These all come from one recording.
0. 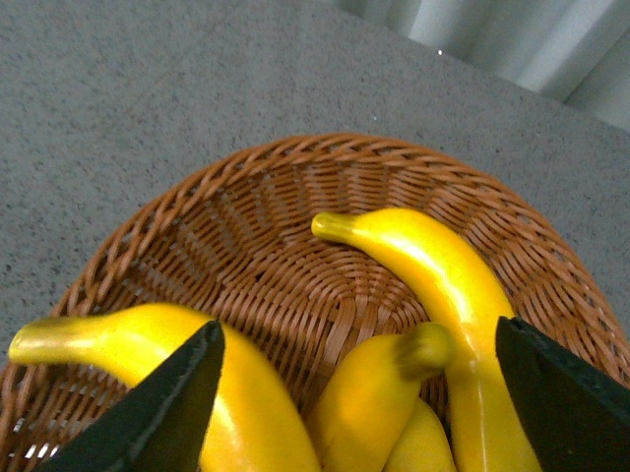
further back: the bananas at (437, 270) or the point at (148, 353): bananas at (437, 270)
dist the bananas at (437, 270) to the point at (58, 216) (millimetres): 231
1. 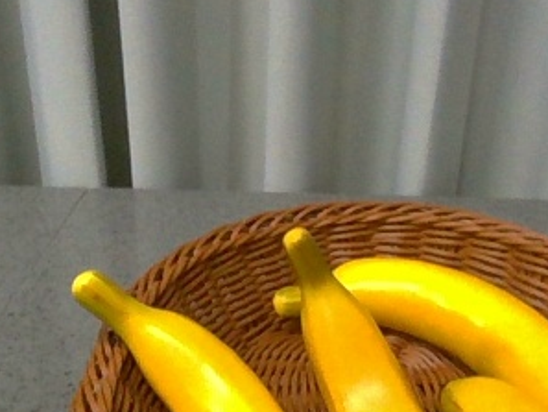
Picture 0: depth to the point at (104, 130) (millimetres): 276
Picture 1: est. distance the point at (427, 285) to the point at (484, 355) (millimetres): 50
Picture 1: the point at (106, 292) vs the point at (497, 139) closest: point at (106, 292)
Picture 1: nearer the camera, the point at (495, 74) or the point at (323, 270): point at (323, 270)
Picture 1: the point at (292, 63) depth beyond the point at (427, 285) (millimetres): 218
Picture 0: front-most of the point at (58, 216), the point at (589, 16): point at (58, 216)
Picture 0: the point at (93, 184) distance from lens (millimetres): 257
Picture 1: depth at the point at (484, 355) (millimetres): 346
